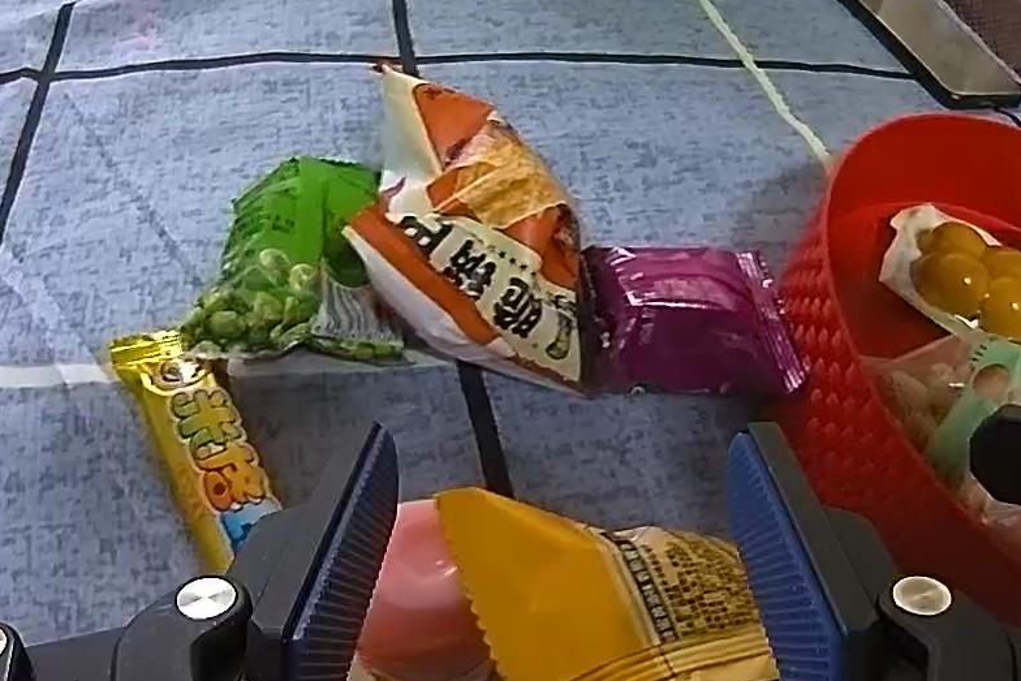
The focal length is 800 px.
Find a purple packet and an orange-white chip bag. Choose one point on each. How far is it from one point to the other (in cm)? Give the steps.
Purple packet: pixel (686, 319), depth ≈ 22.5 cm
Orange-white chip bag: pixel (469, 242), depth ≈ 21.1 cm
Offset in the image plane ≈ 6.4 cm
Depth offset = 22.5 - 21.1 = 1.4 cm
Total distance = √(offset in the image plane² + depth offset²) = √(6.4² + 1.4²) = 6.6 cm
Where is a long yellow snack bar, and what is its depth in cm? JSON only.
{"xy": [223, 495], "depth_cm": 17.1}
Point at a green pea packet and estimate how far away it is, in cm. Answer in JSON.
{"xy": [288, 284], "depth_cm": 21.0}
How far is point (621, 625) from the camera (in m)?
0.138
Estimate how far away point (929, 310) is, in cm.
26.3
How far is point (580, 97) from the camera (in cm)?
34.2
